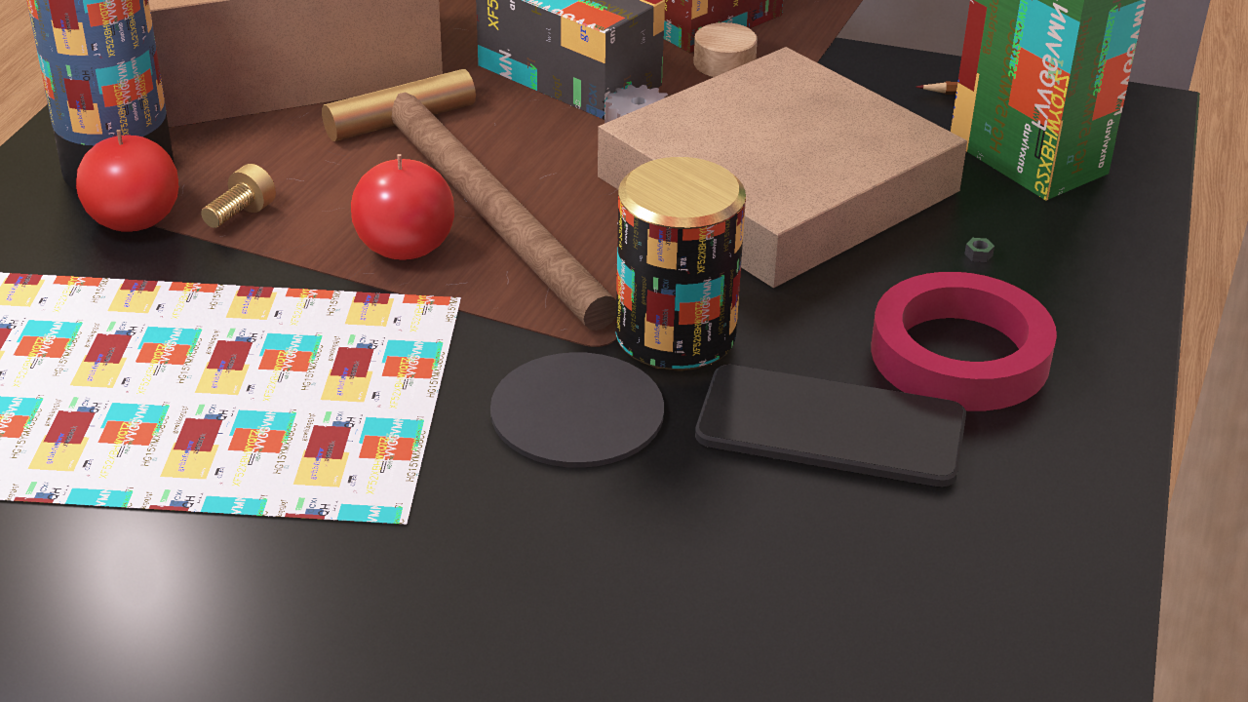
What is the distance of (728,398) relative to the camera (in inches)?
41.13

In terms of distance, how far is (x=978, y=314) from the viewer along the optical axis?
1120mm

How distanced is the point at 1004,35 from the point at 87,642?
0.71 meters

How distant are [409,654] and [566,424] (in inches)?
7.51

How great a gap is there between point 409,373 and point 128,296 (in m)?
0.20

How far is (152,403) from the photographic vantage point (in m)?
1.04

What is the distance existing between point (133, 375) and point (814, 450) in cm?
40.5

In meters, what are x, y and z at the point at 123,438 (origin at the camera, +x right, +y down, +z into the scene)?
(-0.285, 0.050, 1.017)

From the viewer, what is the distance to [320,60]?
130.2cm

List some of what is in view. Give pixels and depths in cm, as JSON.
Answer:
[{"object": "bolt", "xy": [241, 195], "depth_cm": 118.5}]

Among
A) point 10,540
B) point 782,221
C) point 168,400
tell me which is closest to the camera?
point 10,540

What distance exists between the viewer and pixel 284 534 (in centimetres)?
95.8

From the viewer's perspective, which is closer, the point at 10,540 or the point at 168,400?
the point at 10,540

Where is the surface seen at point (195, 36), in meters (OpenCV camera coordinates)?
(-0.301, -0.221, 1.257)

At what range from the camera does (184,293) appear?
112.9cm

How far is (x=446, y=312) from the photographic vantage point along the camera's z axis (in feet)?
3.67

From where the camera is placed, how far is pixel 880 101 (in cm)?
125.6

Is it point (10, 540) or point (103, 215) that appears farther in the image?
point (103, 215)
